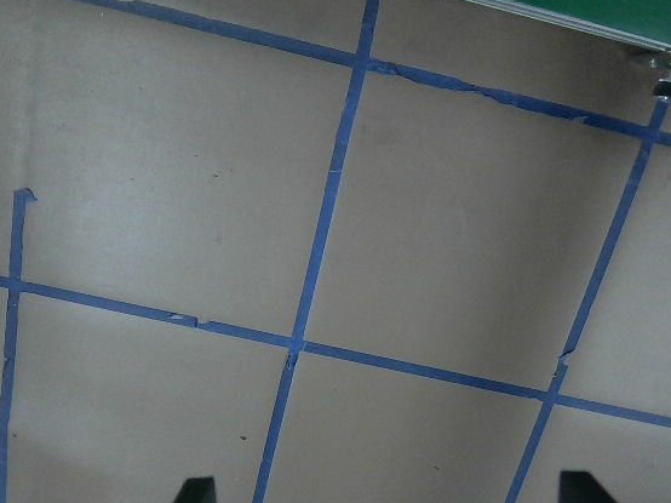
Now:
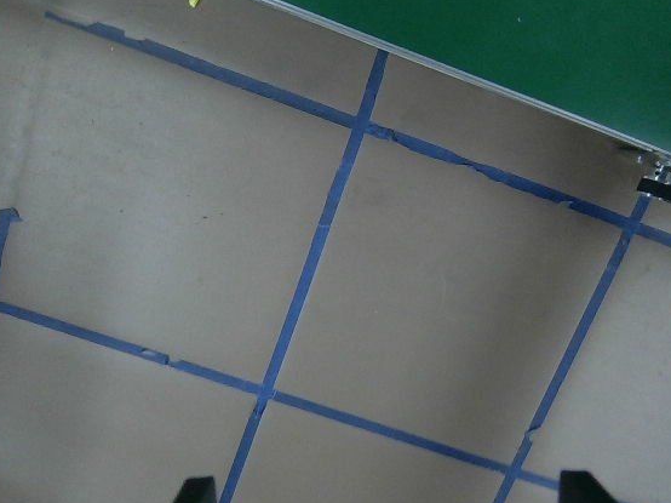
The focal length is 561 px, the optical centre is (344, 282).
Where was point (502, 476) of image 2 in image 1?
[539, 403]
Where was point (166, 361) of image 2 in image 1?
[195, 324]
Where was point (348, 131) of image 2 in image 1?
[349, 70]
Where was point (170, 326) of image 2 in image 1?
[194, 289]
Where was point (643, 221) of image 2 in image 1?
[662, 128]
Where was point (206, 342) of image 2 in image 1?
[232, 301]
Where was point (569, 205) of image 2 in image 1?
[584, 120]
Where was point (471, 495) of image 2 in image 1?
[510, 425]
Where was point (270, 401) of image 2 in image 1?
[302, 352]
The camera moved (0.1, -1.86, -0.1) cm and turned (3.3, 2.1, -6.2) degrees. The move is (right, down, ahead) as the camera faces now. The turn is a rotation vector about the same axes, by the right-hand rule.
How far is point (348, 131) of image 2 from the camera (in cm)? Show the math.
Same point in image 1: (349, 70)
Lens distortion: small
Without the rotation = (349, 70) rotated by (-3.3, -2.1, 6.2) degrees = (349, 107)
Shift in y = 107 - 131 = -24 px
Pixels from centre = 107 - 282 = -175 px
Depth = (focal length * move down - pixels from centre * move ahead) / shift = (561 * (-1.86) - (-175) * (-0.1)) / (-24) = (-1043.46 - 17.5) / (-24) = -1060.96 / (-24) = 44.2 cm
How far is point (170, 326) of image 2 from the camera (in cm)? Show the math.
Same point in image 1: (194, 289)
Lens distortion: small
Without the rotation = (194, 289) rotated by (-3.3, -2.1, 6.2) degrees = (170, 304)
Shift in y = 304 - 326 = -22 px
Pixels from centre = 304 - 282 = 22 px
Depth = (focal length * move down - pixels from centre * move ahead) / shift = (561 * (-1.86) - 22 * (-0.1)) / (-22) = (-1043.46 - (-2.2)) / (-22) = -1041.26 / (-22) = 47.3 cm
